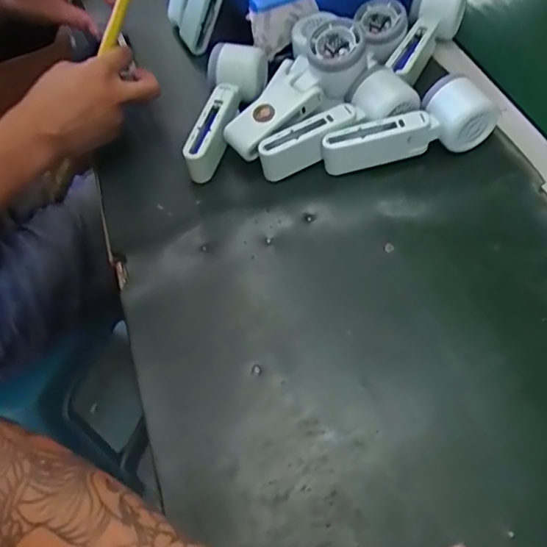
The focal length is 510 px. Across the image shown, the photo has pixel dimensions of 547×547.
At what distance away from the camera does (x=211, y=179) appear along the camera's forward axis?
0.53 meters

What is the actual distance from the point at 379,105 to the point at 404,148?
0.161ft

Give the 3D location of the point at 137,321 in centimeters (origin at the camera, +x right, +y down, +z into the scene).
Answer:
(-11.3, 4.0, 42.5)

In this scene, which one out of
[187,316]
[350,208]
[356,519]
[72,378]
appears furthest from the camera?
[72,378]

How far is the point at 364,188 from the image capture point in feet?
1.65

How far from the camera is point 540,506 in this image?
340 mm

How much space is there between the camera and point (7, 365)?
678 mm

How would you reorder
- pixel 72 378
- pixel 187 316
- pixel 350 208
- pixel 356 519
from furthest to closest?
pixel 72 378, pixel 350 208, pixel 187 316, pixel 356 519

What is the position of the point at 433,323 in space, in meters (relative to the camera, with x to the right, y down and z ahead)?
(0.130, 0.041, 0.415)

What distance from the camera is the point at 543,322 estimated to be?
1.359ft

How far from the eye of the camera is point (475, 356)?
40.0 centimetres

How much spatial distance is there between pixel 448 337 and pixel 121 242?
0.30 m

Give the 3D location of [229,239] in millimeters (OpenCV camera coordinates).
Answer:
(-42, -32, 483)

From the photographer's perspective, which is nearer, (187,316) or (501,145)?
(187,316)

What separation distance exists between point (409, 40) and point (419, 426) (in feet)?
1.42

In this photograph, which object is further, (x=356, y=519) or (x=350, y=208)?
(x=350, y=208)

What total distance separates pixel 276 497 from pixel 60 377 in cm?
49.9

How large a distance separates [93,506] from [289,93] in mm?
409

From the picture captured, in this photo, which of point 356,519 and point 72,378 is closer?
point 356,519

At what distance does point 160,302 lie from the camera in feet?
1.44

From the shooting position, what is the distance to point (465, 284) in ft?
1.42

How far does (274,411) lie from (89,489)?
14.5cm

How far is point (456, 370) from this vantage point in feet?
1.29
